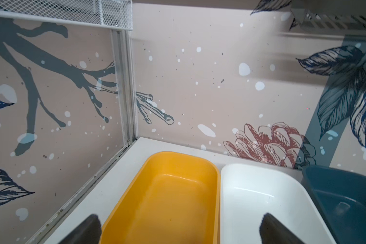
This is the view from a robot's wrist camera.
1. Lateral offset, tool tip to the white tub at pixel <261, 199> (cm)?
19.1 cm right
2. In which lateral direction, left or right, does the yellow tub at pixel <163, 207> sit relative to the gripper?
Left
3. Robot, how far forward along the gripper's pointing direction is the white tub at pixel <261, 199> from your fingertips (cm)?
About 19.8 cm
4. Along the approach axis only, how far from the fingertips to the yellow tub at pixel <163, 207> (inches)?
About 7.1 in
